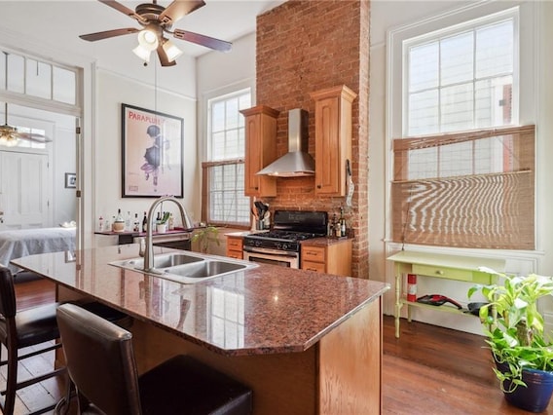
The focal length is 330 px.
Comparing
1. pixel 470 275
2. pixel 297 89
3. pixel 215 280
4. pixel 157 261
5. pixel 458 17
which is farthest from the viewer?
pixel 297 89

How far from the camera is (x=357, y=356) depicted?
52.7 inches

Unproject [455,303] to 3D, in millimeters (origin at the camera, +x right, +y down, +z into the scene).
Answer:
(1590, 854, 2901)

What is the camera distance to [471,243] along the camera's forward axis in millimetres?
3126

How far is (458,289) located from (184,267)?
106 inches

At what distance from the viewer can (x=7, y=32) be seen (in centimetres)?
361

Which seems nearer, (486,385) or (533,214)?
(486,385)

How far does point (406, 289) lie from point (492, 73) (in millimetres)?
2257

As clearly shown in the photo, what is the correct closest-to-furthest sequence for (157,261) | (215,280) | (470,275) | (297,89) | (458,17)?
(215,280)
(157,261)
(470,275)
(458,17)
(297,89)

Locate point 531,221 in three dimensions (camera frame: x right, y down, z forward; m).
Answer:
(2.22, 0.12, 2.84)

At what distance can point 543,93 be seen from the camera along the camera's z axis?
9.04 ft

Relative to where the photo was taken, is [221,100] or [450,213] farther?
[221,100]

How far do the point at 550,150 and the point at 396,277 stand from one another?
1678mm

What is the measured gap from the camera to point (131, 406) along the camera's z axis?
879 millimetres

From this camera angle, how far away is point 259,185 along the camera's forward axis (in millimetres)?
4173

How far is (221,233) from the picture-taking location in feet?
17.1

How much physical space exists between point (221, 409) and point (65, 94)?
463 cm

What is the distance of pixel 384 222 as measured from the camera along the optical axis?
3684mm

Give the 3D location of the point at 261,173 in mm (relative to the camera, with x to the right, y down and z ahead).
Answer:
(-179, -397, 3870)

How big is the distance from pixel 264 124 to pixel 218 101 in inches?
69.1

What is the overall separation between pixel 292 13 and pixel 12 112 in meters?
6.04

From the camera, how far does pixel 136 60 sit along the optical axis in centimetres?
486

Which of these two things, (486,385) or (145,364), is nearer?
(145,364)
